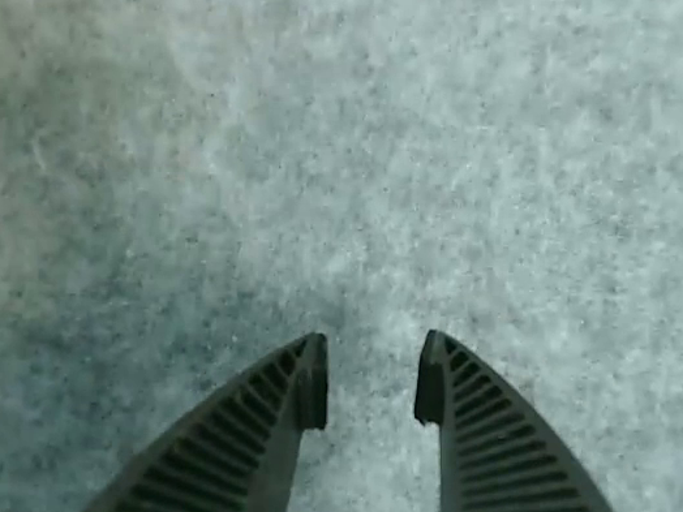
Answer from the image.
The range from the camera to pixel (424, 138) is one hundred sixty-four millimetres.
Of pixel (158, 78) and pixel (591, 487), the one in front from the camera's view is pixel (591, 487).
The distance from pixel (258, 104) to pixel (171, 245) is forty-six millimetres.
From where the picture was taken, pixel (171, 245) is about one hundred fifty-eight millimetres away.
